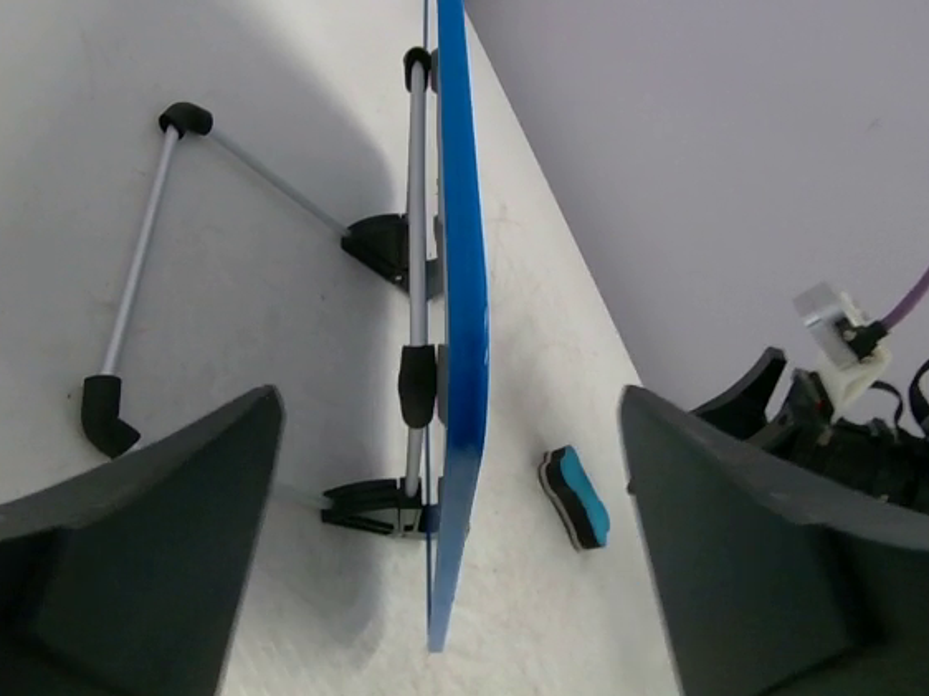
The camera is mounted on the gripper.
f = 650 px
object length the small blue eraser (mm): 72
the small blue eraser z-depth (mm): 440
